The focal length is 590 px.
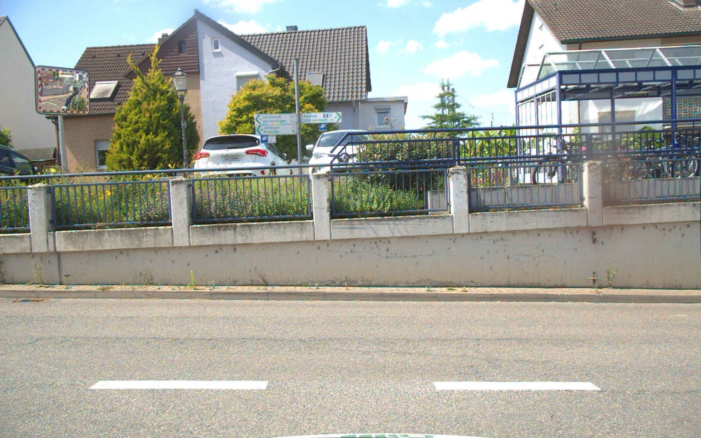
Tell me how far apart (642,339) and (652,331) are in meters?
0.58

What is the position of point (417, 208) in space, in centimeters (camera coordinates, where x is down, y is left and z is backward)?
(-13, -116, -1113)

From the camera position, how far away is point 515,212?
10880 millimetres

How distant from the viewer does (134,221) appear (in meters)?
10.9

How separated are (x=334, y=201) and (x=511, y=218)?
329 cm

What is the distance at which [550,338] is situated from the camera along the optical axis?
24.3ft

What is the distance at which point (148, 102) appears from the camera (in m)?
26.6

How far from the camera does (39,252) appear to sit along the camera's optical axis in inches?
419

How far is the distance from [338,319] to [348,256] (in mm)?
2363

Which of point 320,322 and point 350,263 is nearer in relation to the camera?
point 320,322

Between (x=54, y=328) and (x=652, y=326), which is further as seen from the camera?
(x=652, y=326)

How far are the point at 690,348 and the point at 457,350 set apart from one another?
291 cm

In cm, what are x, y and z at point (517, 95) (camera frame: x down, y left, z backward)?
(-318, -446, -1629)

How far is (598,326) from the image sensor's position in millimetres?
8292

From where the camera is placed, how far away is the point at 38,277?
423 inches

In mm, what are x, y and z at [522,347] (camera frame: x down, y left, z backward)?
(1485, -1957, -6944)

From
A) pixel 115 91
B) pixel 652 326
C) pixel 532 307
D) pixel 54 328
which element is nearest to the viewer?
pixel 54 328

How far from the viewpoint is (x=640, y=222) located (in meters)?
11.1

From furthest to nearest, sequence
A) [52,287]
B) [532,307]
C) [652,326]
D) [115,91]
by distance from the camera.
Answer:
[115,91]
[52,287]
[532,307]
[652,326]

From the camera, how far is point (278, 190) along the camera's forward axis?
11921mm

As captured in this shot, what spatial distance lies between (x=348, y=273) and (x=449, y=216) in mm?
2108

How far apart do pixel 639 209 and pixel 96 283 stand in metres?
10.2
